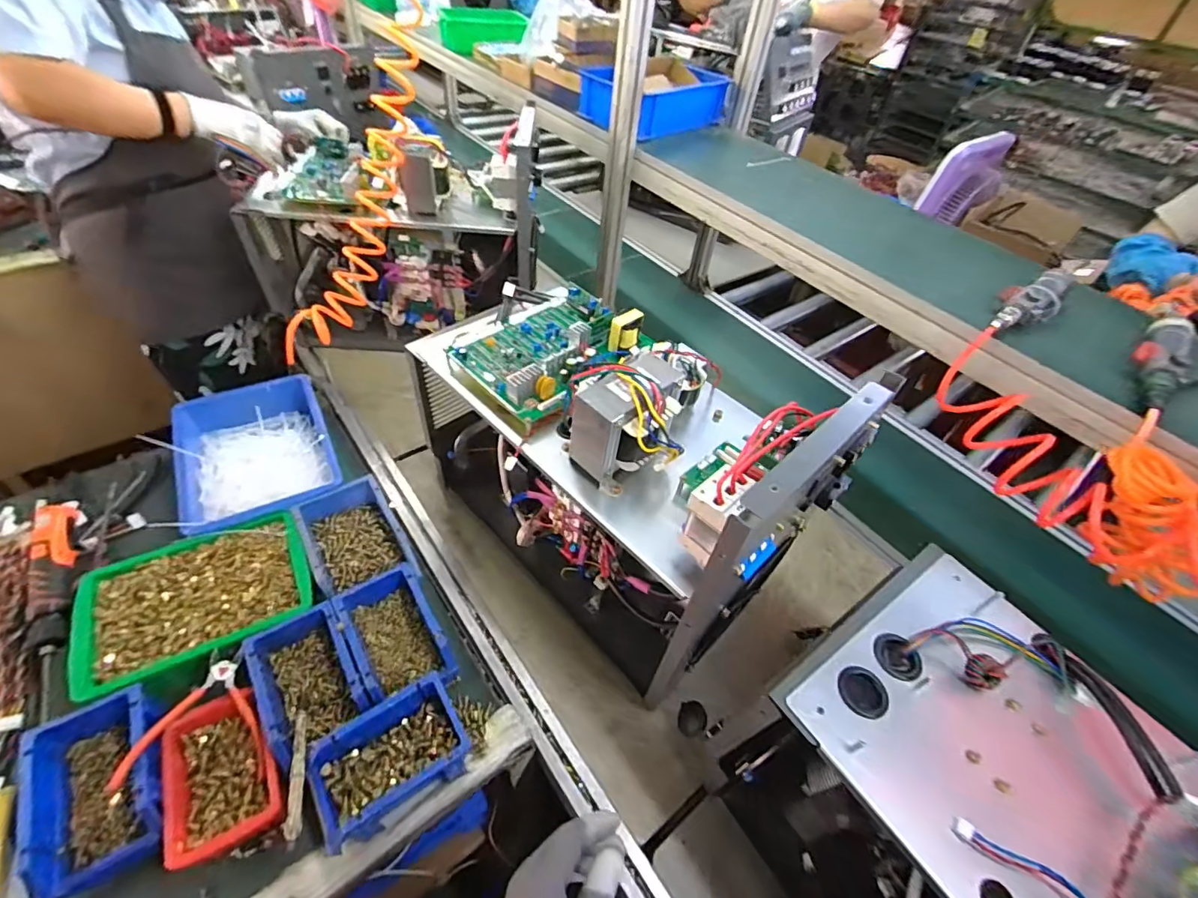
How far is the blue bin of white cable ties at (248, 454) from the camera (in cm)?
83.1
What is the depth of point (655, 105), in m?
1.074
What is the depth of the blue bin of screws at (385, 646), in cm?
66.0
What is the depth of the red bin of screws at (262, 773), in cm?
55.0
